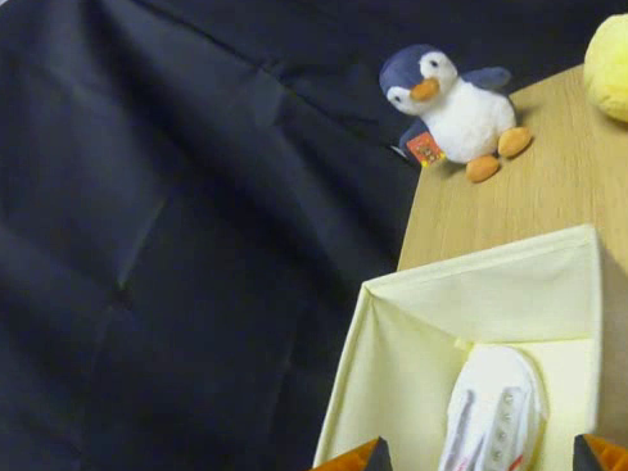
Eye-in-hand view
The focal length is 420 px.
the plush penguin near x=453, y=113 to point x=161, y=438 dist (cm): 76.3
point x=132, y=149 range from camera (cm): 78.9
